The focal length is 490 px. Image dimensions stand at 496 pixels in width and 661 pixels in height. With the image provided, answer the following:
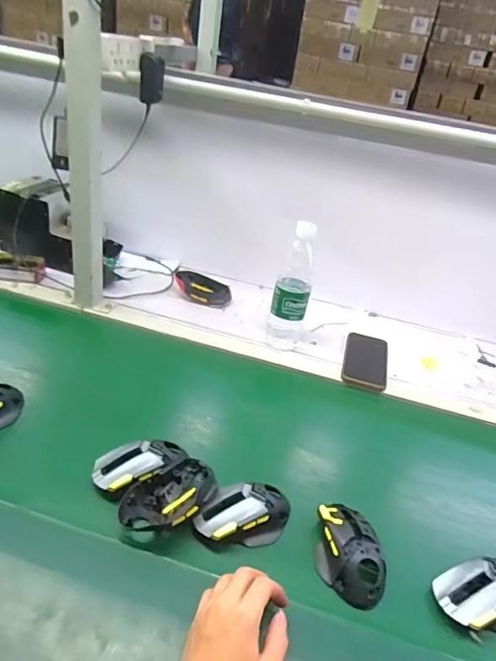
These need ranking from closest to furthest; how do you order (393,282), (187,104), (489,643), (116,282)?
(489,643), (187,104), (116,282), (393,282)

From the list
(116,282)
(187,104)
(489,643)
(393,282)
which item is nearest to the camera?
(489,643)

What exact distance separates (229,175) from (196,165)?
7.5cm

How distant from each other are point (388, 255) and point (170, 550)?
839 mm

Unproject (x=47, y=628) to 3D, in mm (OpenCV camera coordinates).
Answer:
(-183, 272, 449)

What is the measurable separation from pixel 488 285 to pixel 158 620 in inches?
38.29

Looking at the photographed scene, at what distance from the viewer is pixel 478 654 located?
49.4 centimetres

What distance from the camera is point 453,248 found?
1118 millimetres

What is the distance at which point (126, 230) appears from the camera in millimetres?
1041

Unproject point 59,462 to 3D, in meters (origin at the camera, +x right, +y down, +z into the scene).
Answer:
(-0.365, 0.255, 0.954)

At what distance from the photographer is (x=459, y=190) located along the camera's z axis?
1.07 metres

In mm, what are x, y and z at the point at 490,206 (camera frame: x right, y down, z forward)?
(521, -266, 1060)

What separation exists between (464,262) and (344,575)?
82.3 cm

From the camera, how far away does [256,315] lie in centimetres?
97.8

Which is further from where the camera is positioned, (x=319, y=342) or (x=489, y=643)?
(x=319, y=342)

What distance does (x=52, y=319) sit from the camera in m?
0.95

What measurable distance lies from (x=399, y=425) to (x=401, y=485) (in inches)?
4.49

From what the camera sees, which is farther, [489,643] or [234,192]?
[234,192]

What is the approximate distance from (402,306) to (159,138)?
666 mm

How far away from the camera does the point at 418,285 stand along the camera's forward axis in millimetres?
1158

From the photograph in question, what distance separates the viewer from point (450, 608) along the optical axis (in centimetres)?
51.1

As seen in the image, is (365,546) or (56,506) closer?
(365,546)

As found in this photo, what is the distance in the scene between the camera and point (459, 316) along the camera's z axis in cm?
114.6
